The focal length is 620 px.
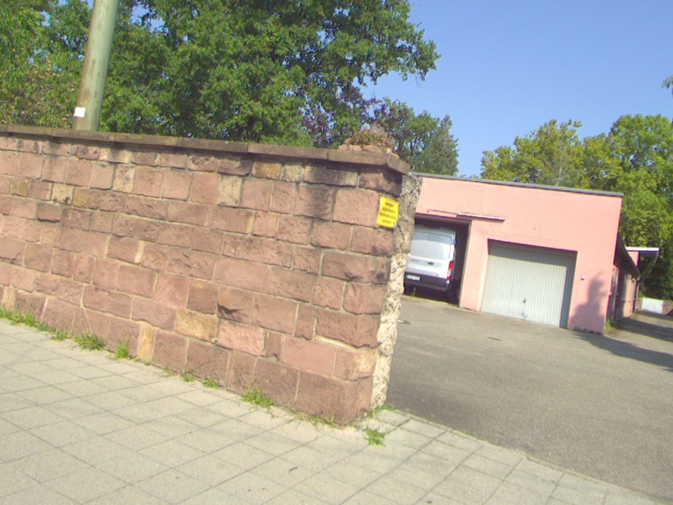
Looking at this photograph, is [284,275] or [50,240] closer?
[284,275]

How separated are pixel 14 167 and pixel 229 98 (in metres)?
17.2

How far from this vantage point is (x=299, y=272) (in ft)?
15.8

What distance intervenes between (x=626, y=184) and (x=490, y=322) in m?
69.7

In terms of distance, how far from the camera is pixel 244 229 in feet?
16.6

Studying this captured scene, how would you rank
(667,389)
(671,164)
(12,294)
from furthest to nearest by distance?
(671,164) > (667,389) > (12,294)

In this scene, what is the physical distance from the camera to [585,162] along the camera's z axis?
76.7 metres

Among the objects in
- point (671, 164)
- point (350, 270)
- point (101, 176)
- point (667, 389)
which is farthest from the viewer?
point (671, 164)

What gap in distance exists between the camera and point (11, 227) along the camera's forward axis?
6.55 meters

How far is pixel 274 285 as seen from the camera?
487 centimetres

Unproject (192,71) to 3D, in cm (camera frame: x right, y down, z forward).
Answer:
(-546, -662, 2326)

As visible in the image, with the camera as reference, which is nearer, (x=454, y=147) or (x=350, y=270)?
(x=350, y=270)

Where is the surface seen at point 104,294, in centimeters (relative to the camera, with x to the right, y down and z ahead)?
(-217, 37, 581)

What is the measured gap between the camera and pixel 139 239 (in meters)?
5.68

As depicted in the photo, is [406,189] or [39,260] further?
[39,260]

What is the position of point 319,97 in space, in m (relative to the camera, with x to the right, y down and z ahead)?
(-0.73, -6.61, 27.07)

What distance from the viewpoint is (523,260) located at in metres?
19.6

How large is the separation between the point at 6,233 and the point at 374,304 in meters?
4.25

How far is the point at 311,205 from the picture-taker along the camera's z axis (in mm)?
4791

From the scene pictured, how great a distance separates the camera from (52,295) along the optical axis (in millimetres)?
6163

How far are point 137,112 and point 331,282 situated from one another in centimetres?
2227

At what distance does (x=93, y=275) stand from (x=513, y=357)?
700cm

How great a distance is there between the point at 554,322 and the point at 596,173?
63.3 m
